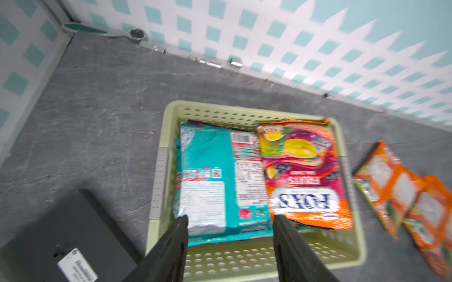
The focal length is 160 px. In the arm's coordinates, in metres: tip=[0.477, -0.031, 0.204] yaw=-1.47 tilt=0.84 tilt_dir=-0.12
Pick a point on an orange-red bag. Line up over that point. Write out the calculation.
Orange-red bag: pixel (305, 170)
Where the gripper would land: (206, 211)
Offset right in the image ≈ 0.146 m
Offset up in the image ≈ 0.051 m
Image right, in the arm's axes = (cos(yaw), sin(yaw)) = (cos(-1.47), sin(-1.47)) = (0.101, -0.995)
Image up, in the arm's axes = (-sin(yaw), cos(yaw)) = (0.995, 0.101)
Move = offset right * image right + offset up * image up = 0.146 * (0.101, -0.995) + 0.051 * (0.995, 0.101) = (0.065, -0.140) m
Goal = tip + move = (0.477, -0.031) + (0.065, -0.140) = (0.542, -0.171) m
Distance to move = sqrt(0.065^2 + (-0.140)^2) = 0.154 m
Already lined up (within 0.02 m)? 0.154 >= 0.02, so no
